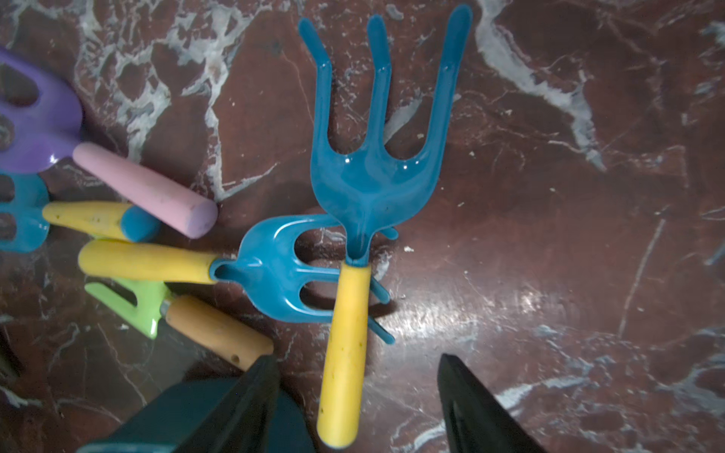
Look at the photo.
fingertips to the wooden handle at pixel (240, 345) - 11.0 cm
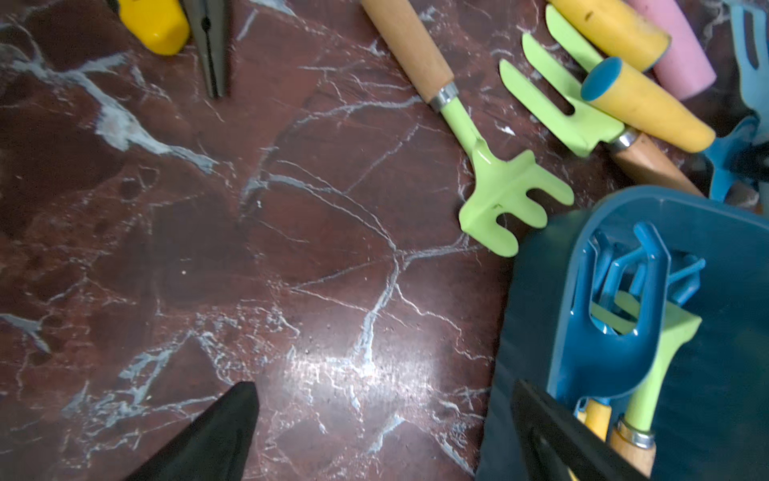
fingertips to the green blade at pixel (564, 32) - 25.9 cm
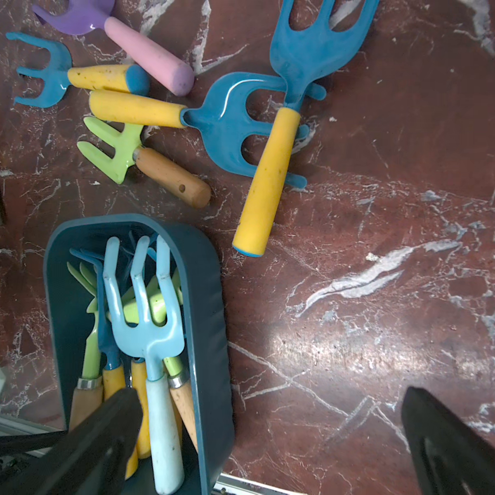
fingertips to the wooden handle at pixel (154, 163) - 22.2 cm
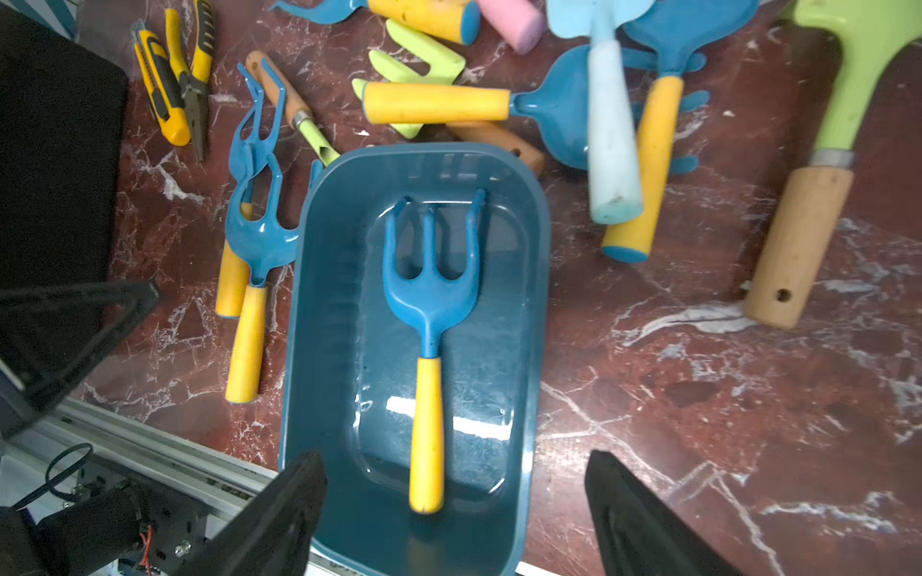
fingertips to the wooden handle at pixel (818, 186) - 22.4 cm
